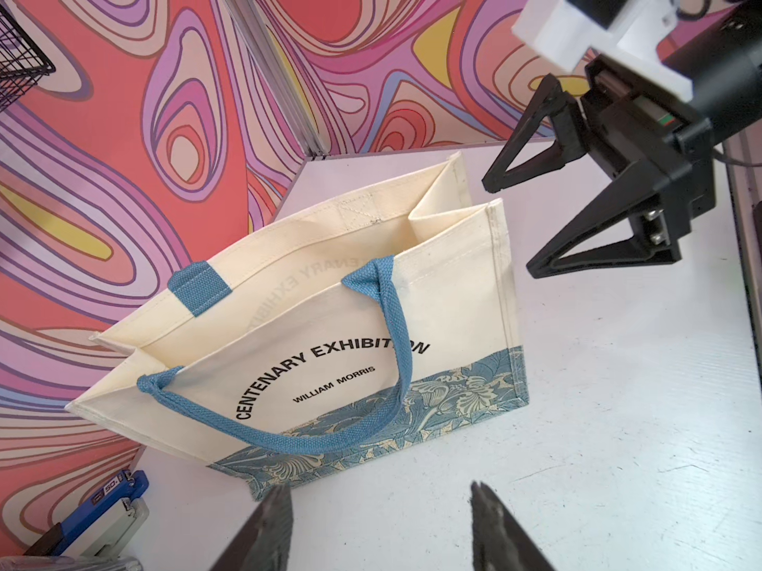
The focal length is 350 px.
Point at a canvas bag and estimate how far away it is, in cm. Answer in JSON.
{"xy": [321, 348], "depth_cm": 27.1}
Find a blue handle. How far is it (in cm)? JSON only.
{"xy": [370, 281], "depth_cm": 22.7}
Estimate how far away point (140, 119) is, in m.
0.521
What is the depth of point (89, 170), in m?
0.474
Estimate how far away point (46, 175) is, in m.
0.435
